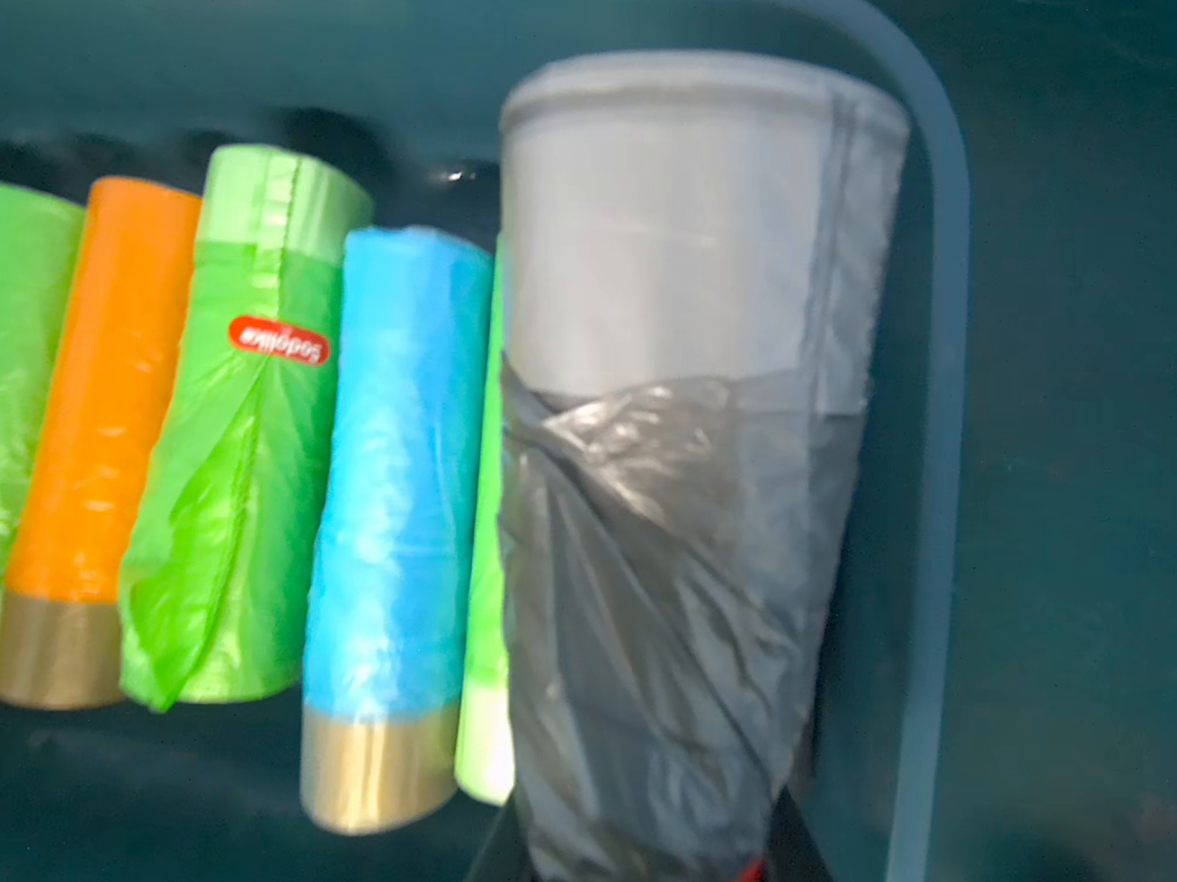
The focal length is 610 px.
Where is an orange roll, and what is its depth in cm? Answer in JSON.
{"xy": [60, 635], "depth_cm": 17.2}
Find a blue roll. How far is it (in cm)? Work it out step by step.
Pixel: (384, 650)
Edges: (321, 525), (472, 536)
Size in the image = √((472 - 321)² + (536 - 525)²) = 151 px
True size ≈ 4.1 cm
Depth = focal length · true size / size in the image = 610 · 4.1 / 151 = 16.6 cm
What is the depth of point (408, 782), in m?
0.160
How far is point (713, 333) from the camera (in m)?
0.067
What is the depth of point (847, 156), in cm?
6.6
